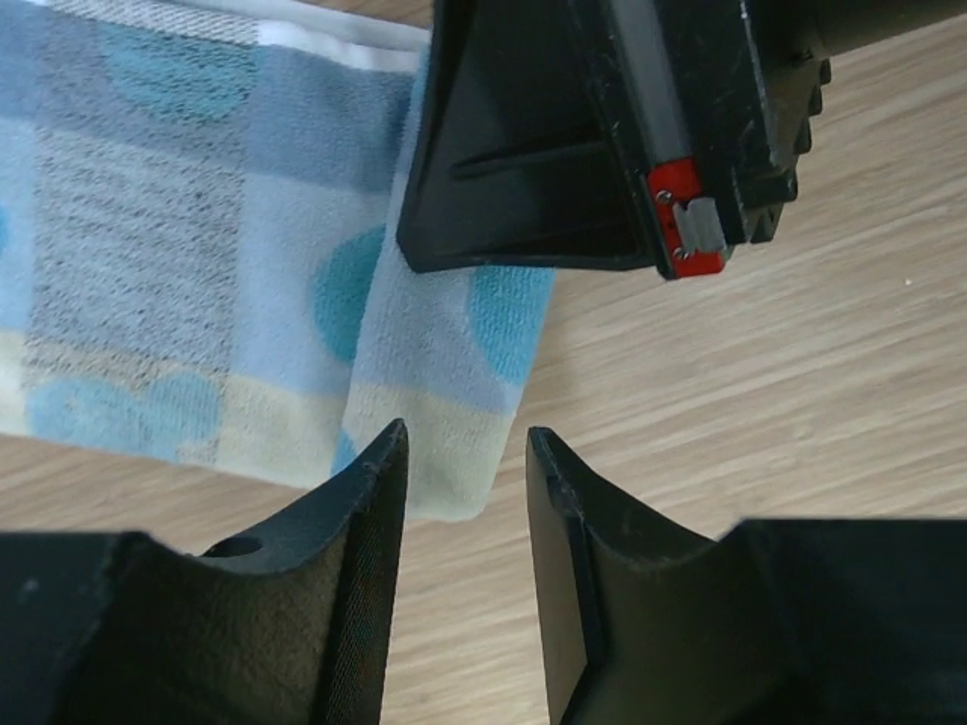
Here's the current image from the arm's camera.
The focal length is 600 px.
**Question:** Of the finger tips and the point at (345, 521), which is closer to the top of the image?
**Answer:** the finger tips

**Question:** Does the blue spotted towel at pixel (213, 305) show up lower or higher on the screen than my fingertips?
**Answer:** higher

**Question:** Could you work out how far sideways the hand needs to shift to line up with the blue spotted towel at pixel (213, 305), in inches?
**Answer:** left by 3.0

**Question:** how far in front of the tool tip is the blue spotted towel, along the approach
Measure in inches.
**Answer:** 1.7

